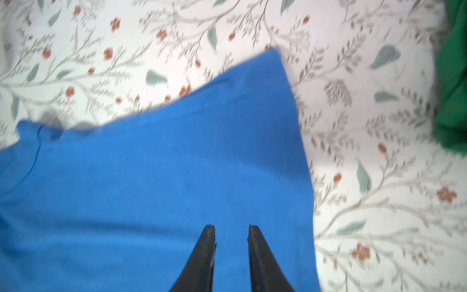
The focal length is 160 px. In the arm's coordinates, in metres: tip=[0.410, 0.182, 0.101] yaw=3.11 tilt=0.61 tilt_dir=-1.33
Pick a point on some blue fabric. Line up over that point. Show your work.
Blue fabric: at (112, 196)
Spot straight below the gripper: (244, 201)
Gap right in the picture ≈ -0.165 m
Gap up in the picture ≈ 0.000 m
Picture right, in the arm's axes = (cos(yaw), sin(yaw)) = (cos(3.11), sin(3.11)) = (-1.000, 0.032)
Picture up, in the arm's axes = (-sin(yaw), cos(yaw)) = (-0.032, -1.000)
Move = gap right * picture right + gap up * picture up = -0.165 * (-1.000, 0.032) + 0.000 * (-0.032, -1.000) = (0.165, -0.005) m
New position = tip + move = (0.410, 0.182) + (0.165, -0.005) = (0.575, 0.177) m
Distance to move = sqrt(0.165^2 + (-0.005)^2) = 0.165 m
Already lined up (within 0.02 m)? 0.165 >= 0.02, so no
